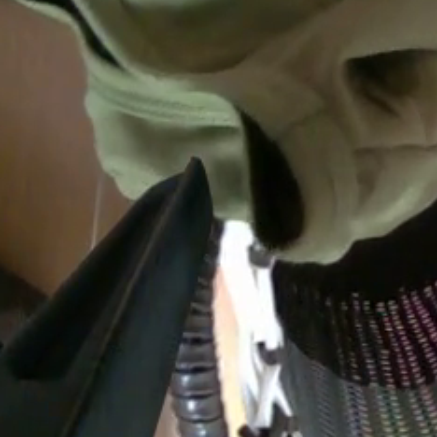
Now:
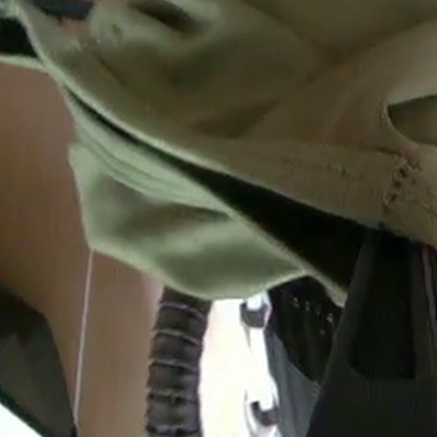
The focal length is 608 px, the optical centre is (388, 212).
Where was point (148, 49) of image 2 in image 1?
out of view
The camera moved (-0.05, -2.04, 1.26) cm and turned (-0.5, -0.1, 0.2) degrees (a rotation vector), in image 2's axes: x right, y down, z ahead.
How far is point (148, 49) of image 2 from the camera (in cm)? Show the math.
Same point in image 1: out of view, so can't triangulate
Depth by eye ≈ 15.8 cm
